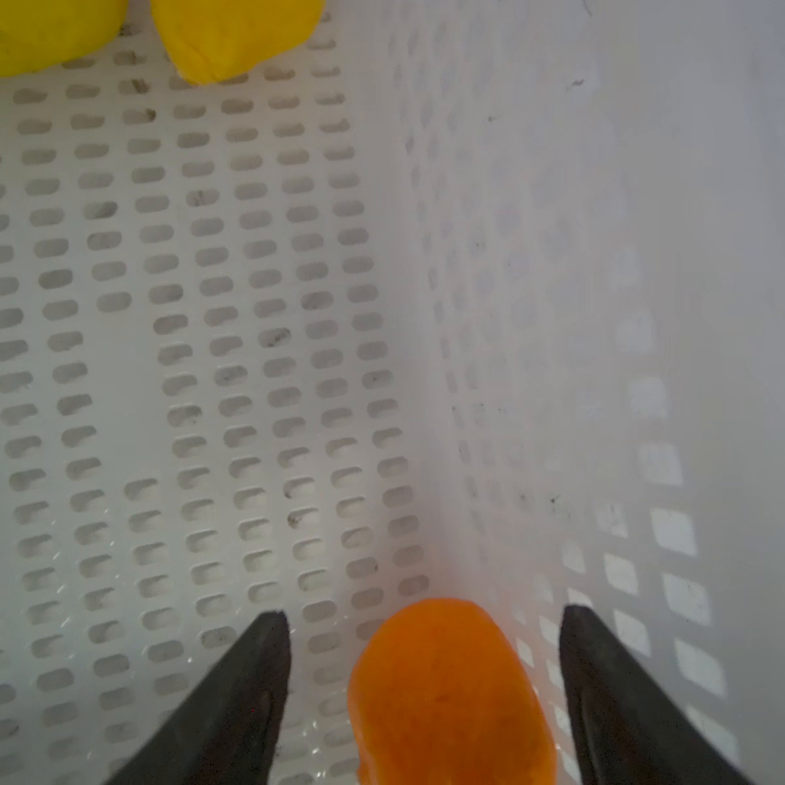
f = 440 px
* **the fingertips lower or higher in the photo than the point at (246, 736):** Higher
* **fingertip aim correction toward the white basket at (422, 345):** Right: 0cm, up: 3cm
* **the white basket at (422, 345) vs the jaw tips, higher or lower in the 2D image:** Higher
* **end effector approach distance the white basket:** 8cm
